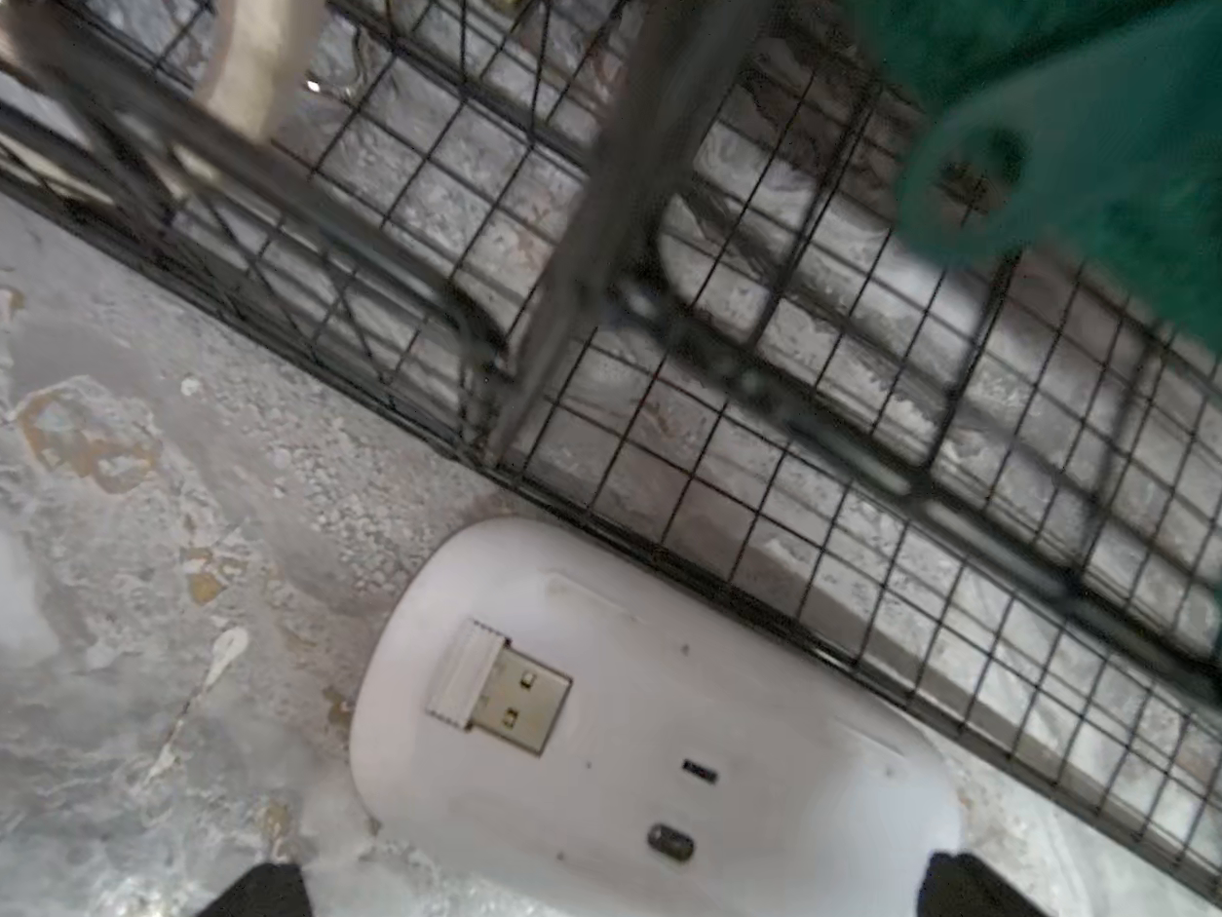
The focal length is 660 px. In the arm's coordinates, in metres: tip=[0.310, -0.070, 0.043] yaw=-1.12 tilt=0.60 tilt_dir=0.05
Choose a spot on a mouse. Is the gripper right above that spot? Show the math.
Mouse: at (636, 762)
Where the gripper would land: (603, 859)
Error right in the picture ≈ 0.006 m
Error up in the picture ≈ 0.014 m
Picture right, in the arm's axes = (cos(yaw), sin(yaw)) = (cos(-1.12), sin(-1.12)) = (0.436, -0.900)
Picture up, in the arm's axes = (-sin(yaw), cos(yaw)) = (0.900, 0.436)
Move = error right × picture right + error up × picture up = 0.006 × (0.436, -0.900) + 0.014 × (0.900, 0.436) = (0.015, 0.001) m
Goal = tip + move = (0.310, -0.070) + (0.015, 0.001) = (0.325, -0.069) m
Length of the move = √(0.015² + 0.001²) = 0.015 m
Lined up (within 0.02 m)? 0.015 < 0.02, so yes
